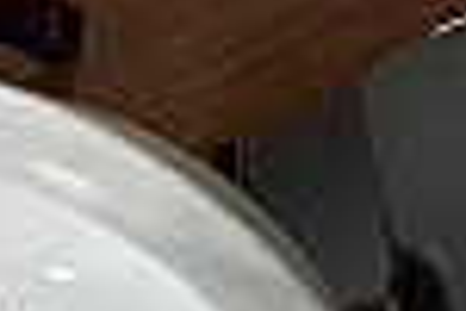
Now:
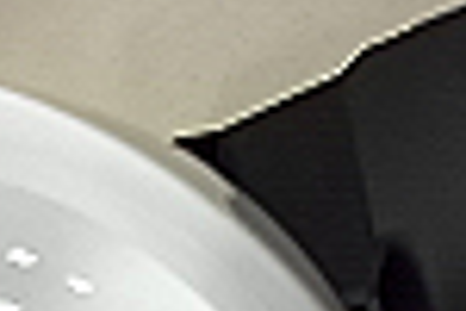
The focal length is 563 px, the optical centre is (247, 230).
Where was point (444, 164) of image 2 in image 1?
[460, 171]
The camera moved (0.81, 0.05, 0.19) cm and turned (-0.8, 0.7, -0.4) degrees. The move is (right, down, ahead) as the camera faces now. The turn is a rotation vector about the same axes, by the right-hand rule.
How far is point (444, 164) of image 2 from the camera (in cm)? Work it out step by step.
Match in image 1: (460, 171)
Lens distortion: small
Corrected for the turn = (460, 171) rotated by (0.8, -0.7, 0.4) degrees = (453, 165)
Disparity in x = 453 − 444 = 9 px, too small to triangulate
Depth ≈ 45.7 cm
